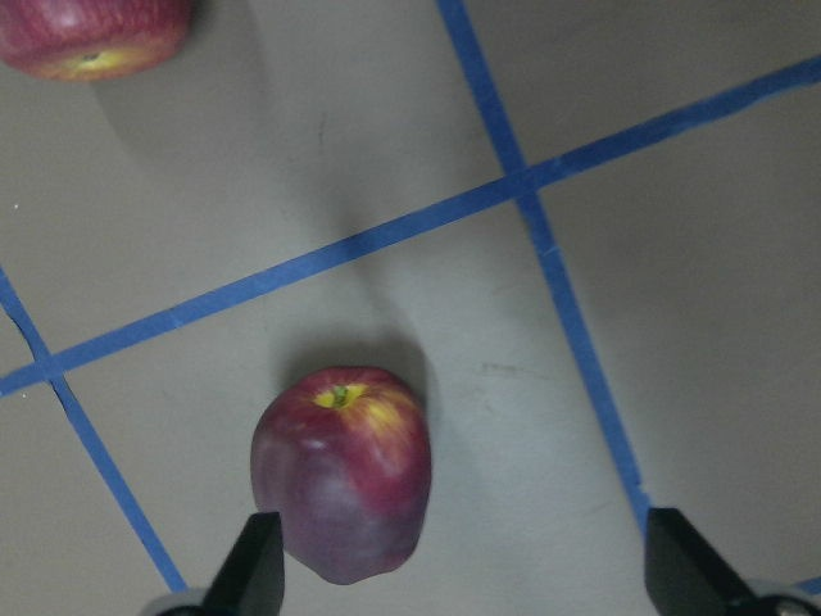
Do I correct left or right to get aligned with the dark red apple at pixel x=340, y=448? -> left
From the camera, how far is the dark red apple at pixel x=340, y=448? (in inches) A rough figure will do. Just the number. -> 9
